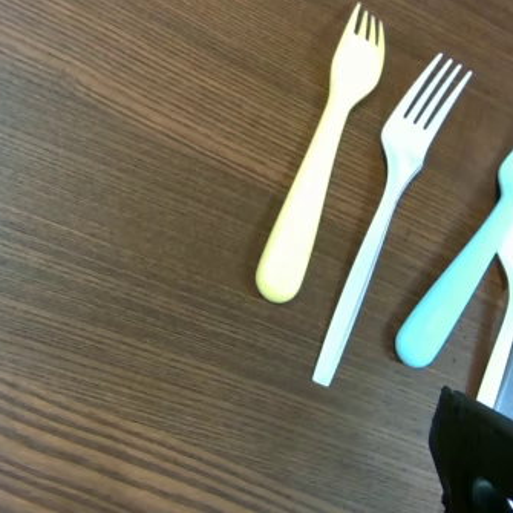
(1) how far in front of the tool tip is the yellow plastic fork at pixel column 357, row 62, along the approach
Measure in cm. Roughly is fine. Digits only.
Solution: 19
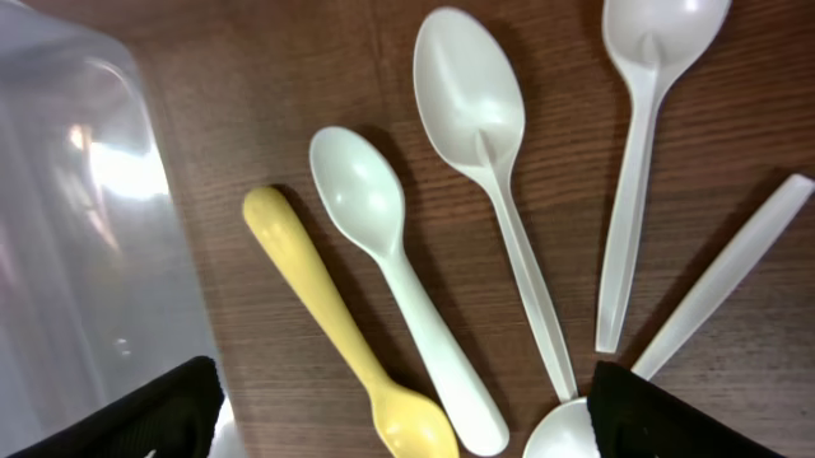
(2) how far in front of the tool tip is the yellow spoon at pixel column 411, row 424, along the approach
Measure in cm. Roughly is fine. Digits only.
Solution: 6
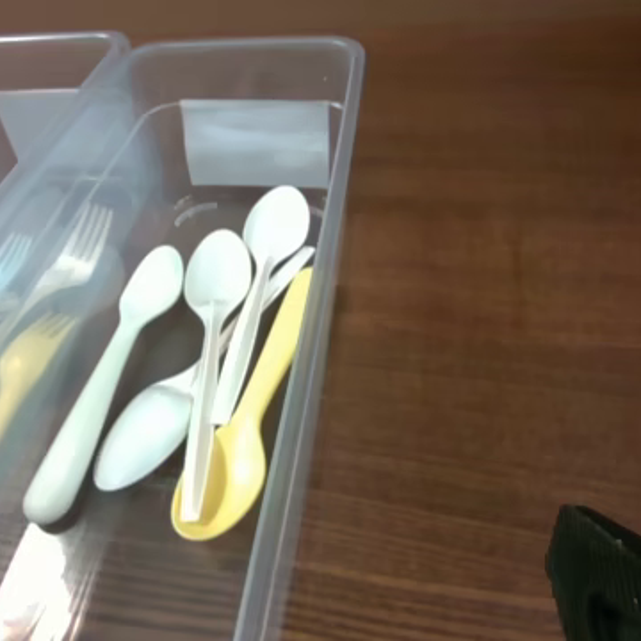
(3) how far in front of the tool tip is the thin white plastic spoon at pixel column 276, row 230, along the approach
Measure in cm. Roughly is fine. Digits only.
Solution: 24
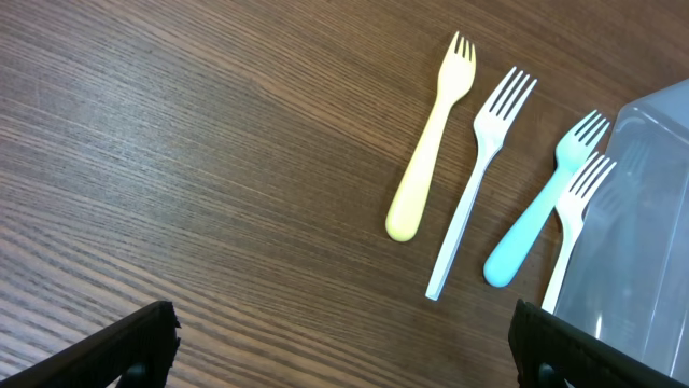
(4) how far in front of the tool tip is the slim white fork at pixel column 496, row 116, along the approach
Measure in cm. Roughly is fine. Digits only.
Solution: 18
